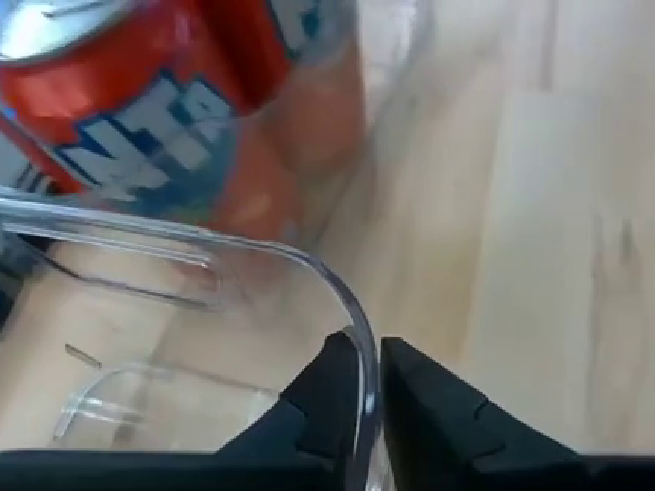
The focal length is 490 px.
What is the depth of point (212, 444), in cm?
18.7
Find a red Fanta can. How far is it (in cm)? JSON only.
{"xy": [116, 82], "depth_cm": 13.1}
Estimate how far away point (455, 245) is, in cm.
20.2
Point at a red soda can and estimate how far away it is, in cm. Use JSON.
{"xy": [287, 37], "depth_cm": 17.7}
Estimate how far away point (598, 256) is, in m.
0.186
